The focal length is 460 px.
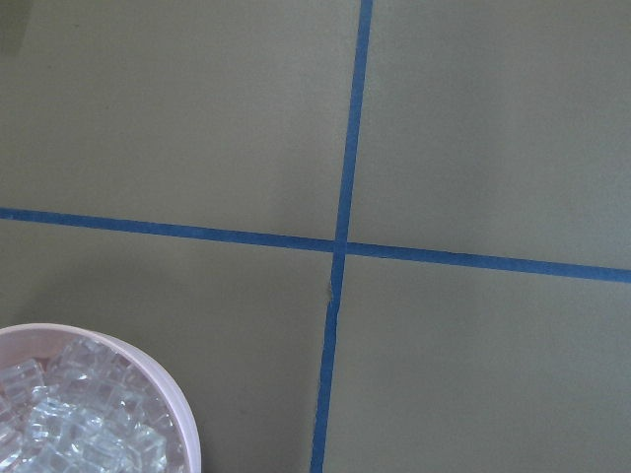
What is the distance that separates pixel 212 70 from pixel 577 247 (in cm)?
34.0

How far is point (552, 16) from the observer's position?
1.268 feet

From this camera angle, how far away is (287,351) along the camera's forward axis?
14.53 inches

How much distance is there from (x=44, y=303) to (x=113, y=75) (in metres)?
0.209

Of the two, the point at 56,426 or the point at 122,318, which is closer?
the point at 56,426

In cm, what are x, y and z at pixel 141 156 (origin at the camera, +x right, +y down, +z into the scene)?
(-15.3, -6.9, 39.9)

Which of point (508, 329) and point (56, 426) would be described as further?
point (508, 329)

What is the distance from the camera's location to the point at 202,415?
0.367m

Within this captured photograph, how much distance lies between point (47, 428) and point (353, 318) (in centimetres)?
23.3

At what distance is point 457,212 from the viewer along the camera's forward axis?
0.373 m

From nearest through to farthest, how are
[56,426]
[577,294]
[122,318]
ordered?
[56,426] → [577,294] → [122,318]

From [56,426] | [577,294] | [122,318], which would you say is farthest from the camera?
[122,318]

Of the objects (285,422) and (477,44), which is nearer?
(285,422)

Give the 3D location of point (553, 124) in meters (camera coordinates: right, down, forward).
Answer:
(0.195, -0.091, 0.375)

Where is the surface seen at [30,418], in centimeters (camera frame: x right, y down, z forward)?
(-20.2, 13.0, 32.0)

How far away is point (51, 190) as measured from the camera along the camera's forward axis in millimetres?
401

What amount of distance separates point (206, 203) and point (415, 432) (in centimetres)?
25.1

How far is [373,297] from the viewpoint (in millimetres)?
369

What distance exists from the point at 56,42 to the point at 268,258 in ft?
0.930

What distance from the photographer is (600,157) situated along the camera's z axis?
1.211ft

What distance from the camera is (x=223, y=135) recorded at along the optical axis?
1.298 ft

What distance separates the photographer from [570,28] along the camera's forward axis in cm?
38.4

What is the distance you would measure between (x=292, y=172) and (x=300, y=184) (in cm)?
1.2
